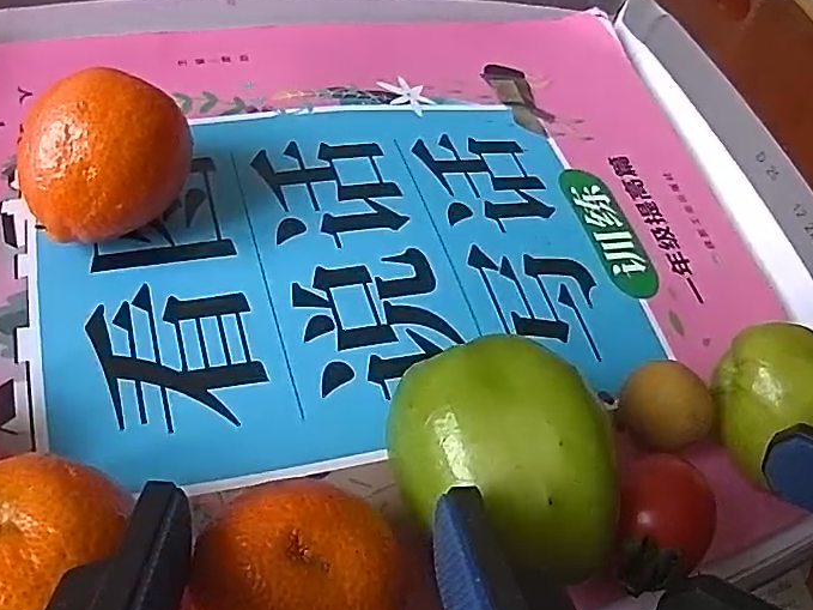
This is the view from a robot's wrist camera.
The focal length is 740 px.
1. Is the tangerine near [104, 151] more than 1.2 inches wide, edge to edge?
Yes
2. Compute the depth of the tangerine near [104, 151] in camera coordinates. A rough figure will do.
The tangerine near [104, 151] sits 6 inches from the camera.
